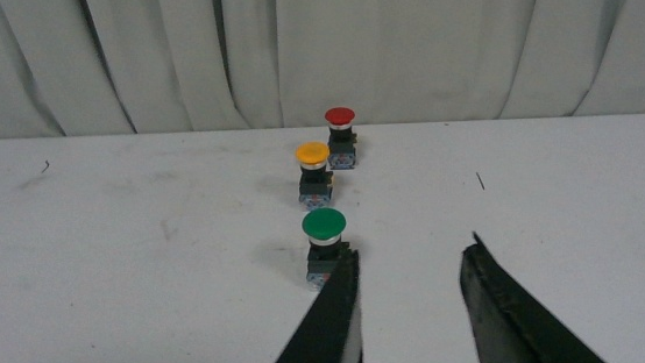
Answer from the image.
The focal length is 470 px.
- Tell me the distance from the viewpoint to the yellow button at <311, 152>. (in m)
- 0.510 m.
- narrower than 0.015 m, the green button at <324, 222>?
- No.
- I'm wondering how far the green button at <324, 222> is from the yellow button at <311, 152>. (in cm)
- 12.7 cm.
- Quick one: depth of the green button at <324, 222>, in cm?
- 40.0 cm.
